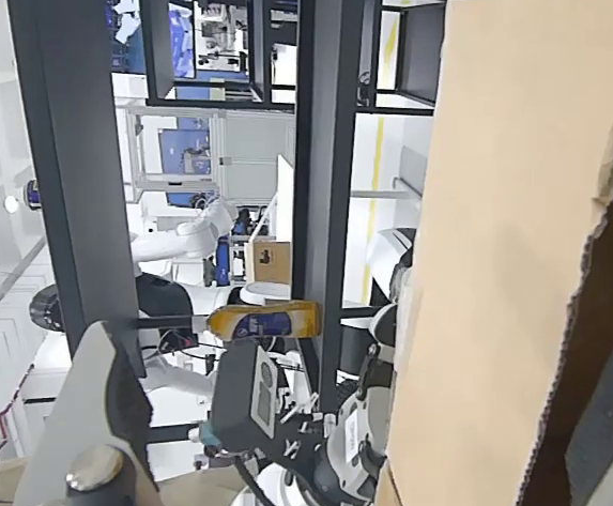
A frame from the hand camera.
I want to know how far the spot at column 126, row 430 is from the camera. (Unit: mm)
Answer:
96 millimeters
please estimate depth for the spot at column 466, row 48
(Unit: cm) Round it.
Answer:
17 centimeters
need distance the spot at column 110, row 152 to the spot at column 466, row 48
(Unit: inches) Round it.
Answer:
27 inches
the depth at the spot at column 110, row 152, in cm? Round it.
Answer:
78 centimeters
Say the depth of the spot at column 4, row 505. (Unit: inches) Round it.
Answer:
34 inches
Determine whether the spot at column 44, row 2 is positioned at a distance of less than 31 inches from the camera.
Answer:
yes
